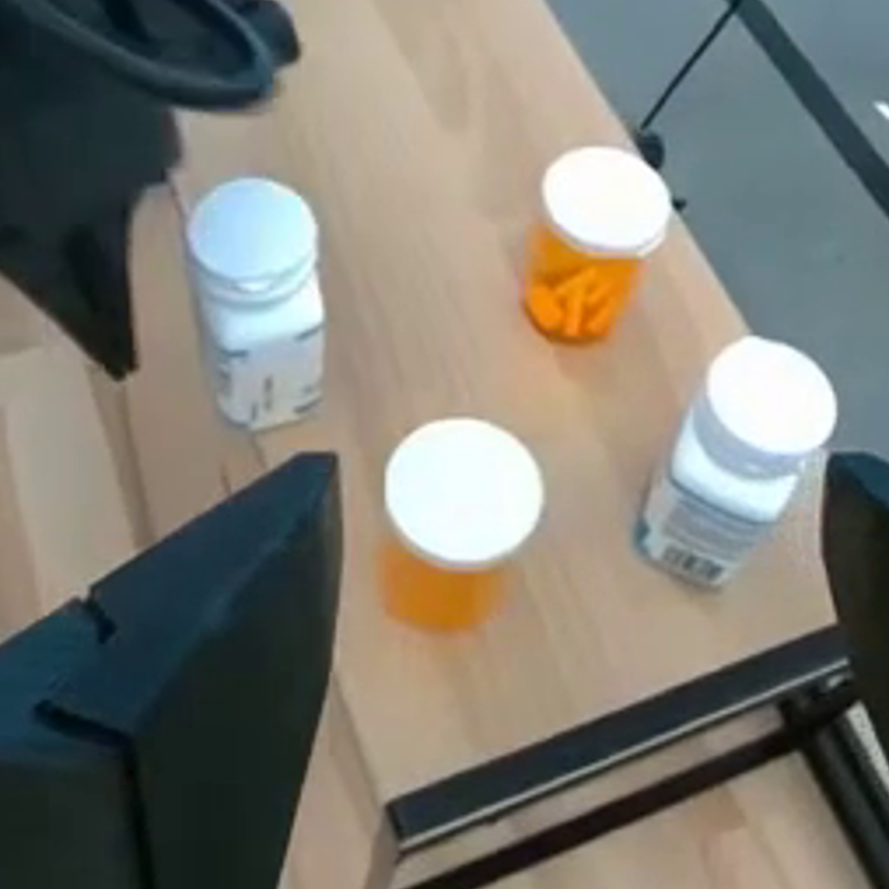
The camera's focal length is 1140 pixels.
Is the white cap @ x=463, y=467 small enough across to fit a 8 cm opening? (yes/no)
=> Yes.
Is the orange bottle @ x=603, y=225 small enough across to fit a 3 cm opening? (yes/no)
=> No.
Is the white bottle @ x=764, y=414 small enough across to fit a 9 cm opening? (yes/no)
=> Yes.
